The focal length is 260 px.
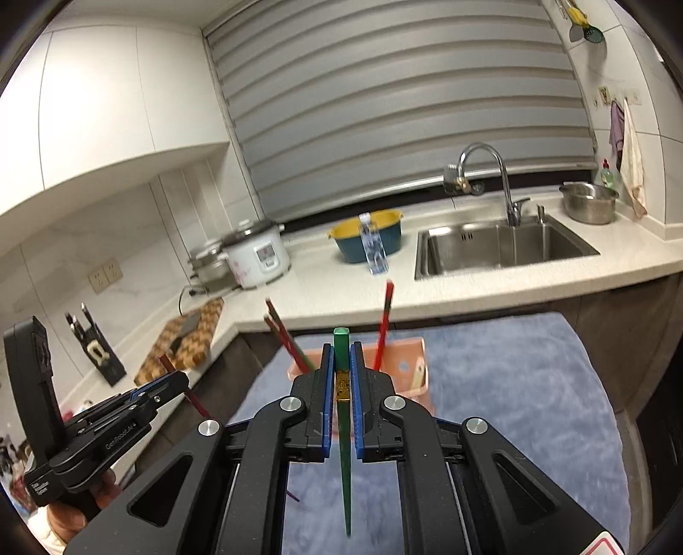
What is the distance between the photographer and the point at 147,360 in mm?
674

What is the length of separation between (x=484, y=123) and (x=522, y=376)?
961mm

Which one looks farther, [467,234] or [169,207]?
[169,207]

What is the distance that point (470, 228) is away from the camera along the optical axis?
0.925 m

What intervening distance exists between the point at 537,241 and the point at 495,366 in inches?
27.51

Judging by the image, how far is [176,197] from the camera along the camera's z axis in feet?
3.552

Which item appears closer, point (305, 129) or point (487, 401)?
point (487, 401)

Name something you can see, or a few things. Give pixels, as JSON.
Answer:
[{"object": "green chopstick", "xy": [344, 448]}]

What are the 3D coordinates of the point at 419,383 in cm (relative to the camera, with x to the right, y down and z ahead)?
(10.6, 13.4, 33.9)

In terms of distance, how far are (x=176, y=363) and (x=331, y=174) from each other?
95.7 cm

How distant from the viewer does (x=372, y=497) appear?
0.270 metres

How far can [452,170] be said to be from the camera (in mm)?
739

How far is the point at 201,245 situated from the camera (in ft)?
3.755

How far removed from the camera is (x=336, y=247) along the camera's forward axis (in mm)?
1172

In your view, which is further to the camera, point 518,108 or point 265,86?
point 265,86

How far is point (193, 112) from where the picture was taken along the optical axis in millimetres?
848

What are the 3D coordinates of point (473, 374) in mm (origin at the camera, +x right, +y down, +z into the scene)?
(228, 153, 405)

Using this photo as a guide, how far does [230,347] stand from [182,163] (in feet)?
3.071
